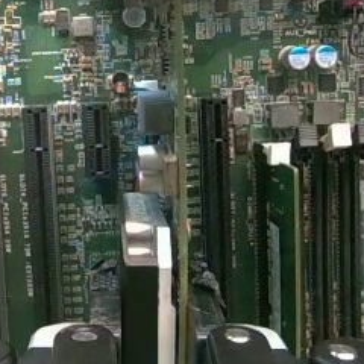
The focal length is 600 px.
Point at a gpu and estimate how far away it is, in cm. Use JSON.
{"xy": [147, 296], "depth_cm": 12.4}
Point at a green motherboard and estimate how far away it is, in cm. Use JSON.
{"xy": [47, 37], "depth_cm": 21.0}
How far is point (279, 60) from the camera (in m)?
0.213
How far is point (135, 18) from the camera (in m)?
0.209
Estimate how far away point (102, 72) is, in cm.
21.1
